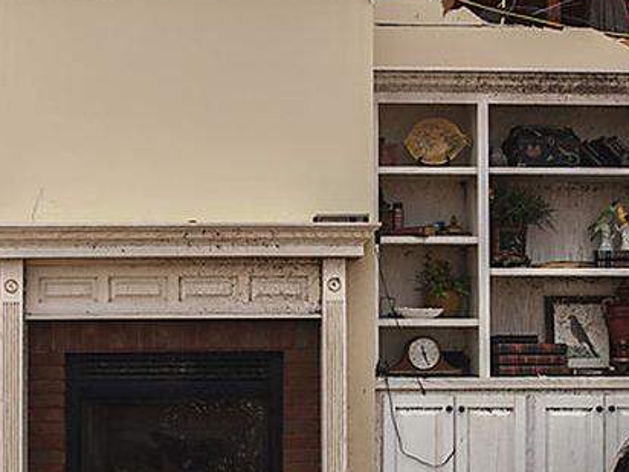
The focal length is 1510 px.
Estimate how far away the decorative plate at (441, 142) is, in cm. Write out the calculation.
Opposite edges: (403, 142), (470, 142)
Physical span ~ 32.1 cm
Span in the image = 470 - 403 = 67 px
Distance from the camera = focal length * physical span / span in the image = 1510 * 32.1 / 67 = 723.4 cm
